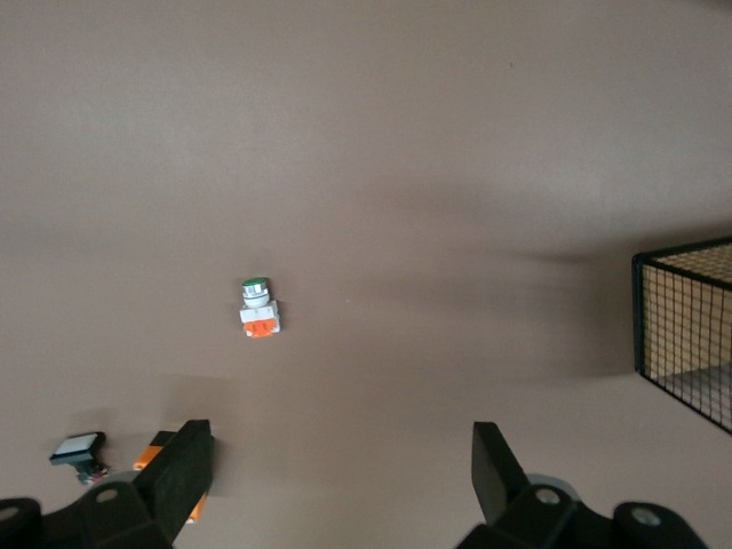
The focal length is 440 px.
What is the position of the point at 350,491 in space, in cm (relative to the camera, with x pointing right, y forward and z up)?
(-2.6, 59.1, -28.4)

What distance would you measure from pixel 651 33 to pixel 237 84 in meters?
0.45

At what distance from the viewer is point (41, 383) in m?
0.53

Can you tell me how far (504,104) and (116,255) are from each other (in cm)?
46.7

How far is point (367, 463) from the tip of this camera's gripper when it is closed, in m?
0.46

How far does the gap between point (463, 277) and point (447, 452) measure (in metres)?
0.24

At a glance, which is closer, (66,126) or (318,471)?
(66,126)

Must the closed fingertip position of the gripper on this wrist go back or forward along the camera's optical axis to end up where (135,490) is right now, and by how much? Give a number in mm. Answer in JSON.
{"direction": "back", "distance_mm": 55}

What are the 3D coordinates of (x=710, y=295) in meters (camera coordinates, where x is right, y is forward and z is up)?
(0.336, 0.432, -0.016)

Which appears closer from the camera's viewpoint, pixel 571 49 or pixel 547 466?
pixel 571 49

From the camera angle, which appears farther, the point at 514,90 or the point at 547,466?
the point at 547,466

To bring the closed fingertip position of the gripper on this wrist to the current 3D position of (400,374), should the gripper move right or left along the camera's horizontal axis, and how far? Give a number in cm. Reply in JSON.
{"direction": "right", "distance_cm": 4.9}

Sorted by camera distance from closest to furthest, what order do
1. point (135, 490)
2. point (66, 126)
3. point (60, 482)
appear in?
point (135, 490) → point (66, 126) → point (60, 482)

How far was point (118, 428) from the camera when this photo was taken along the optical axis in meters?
0.55

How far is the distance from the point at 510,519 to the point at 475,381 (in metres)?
0.48

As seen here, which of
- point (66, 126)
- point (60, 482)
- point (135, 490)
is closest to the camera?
point (135, 490)

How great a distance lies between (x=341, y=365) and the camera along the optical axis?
547 millimetres

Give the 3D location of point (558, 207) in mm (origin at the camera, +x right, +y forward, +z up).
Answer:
(220, 515, 84)

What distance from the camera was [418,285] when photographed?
528 millimetres

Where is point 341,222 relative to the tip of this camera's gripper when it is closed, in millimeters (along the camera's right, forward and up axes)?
(-22, 342, 127)

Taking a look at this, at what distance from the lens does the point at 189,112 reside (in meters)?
0.47

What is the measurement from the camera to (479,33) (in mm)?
467

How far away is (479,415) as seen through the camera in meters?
0.57

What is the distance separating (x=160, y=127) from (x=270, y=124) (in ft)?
0.38

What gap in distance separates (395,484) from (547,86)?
0.52m

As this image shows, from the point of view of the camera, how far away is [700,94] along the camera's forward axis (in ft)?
1.62

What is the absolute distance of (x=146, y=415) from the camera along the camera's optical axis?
1.800 ft
